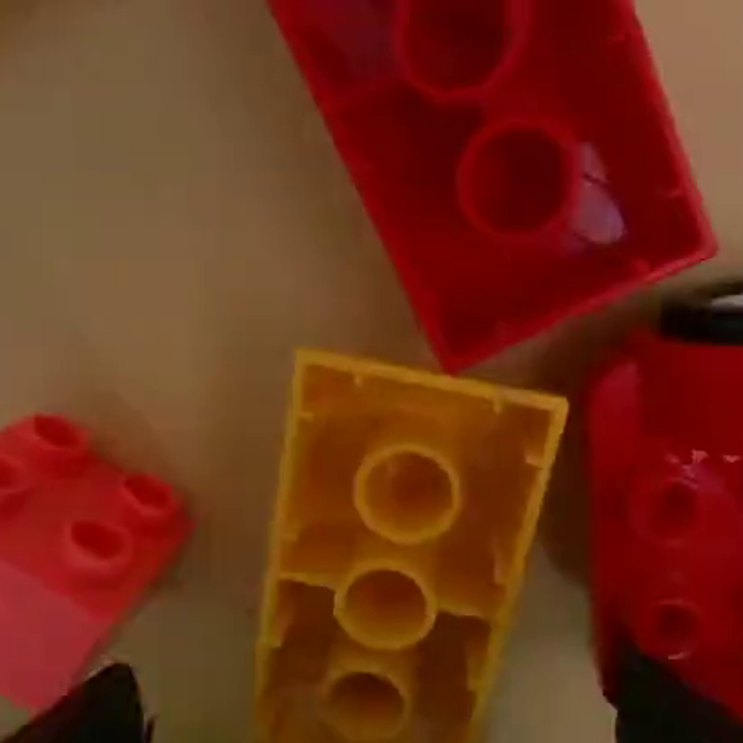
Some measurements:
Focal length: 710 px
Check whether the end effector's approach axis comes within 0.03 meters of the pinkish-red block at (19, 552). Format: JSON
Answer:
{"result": false}
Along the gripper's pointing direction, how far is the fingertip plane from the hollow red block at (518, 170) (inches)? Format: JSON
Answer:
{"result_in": 0.4}
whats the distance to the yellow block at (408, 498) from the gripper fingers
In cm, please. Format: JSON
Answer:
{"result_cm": 2.8}
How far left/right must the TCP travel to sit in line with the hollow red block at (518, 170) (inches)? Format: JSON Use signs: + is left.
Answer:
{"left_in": -0.6}
